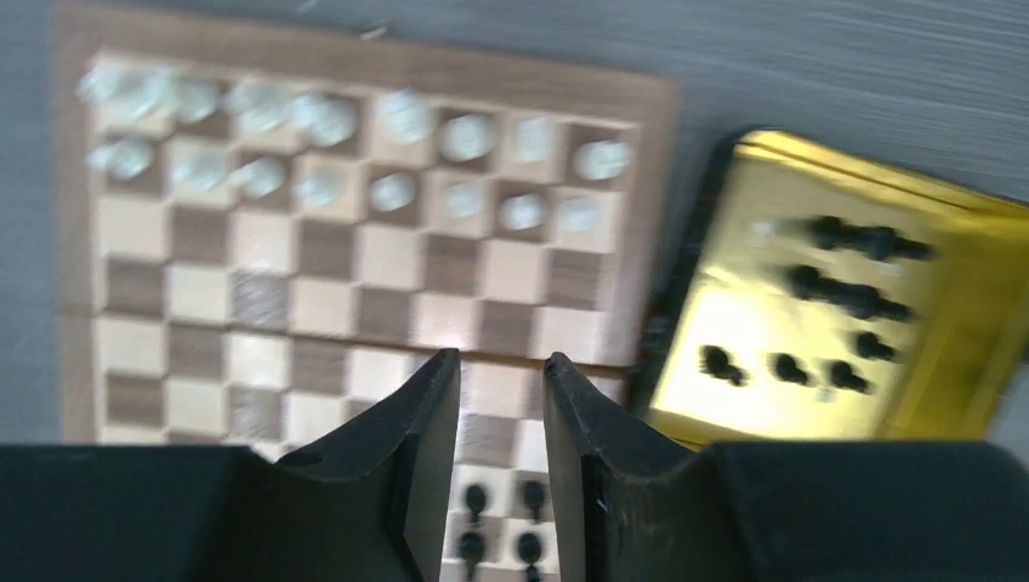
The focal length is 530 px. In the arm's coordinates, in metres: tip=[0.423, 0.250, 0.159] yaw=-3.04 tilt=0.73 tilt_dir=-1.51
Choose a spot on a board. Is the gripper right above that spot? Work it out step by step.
Board: pixel (365, 67)
Going straight down, the gripper lands at: (493, 300)
Offset right in the picture ≈ -0.058 m
Offset up in the picture ≈ 0.109 m
Picture right, in the arm's axes = (cos(yaw), sin(yaw)) = (cos(-3.04), sin(-3.04)) = (-0.995, -0.101)
Picture up, in the arm's axes = (-sin(yaw), cos(yaw)) = (0.101, -0.995)
Move = offset right * picture right + offset up * picture up = -0.058 * (-0.995, -0.101) + 0.109 * (0.101, -0.995) = (0.069, -0.103) m
Goal = tip + move = (0.423, 0.250) + (0.069, -0.103) = (0.492, 0.147) m
Distance to move = sqrt(0.069^2 + (-0.103)^2) = 0.124 m
Lined up (within 0.02 m)? 0.124 >= 0.02, so no
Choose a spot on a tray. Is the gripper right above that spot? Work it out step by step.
Tray: pixel (972, 352)
Going straight down, the gripper lands at: (493, 300)
Offset right in the picture ≈ 0.253 m
Offset up in the picture ≈ -0.031 m
Picture right, in the arm's axes = (cos(yaw), sin(yaw)) = (cos(-3.04), sin(-3.04)) = (-0.995, -0.101)
Picture up, in the arm's axes = (-sin(yaw), cos(yaw)) = (0.101, -0.995)
Move = offset right * picture right + offset up * picture up = 0.253 * (-0.995, -0.101) + (-0.031) * (0.101, -0.995) = (-0.255, 0.005) m
Goal = tip + move = (0.423, 0.250) + (-0.255, 0.005) = (0.168, 0.255) m
Distance to move = sqrt((-0.255)^2 + 0.005^2) = 0.255 m
Lined up (within 0.02 m)? 0.255 >= 0.02, so no
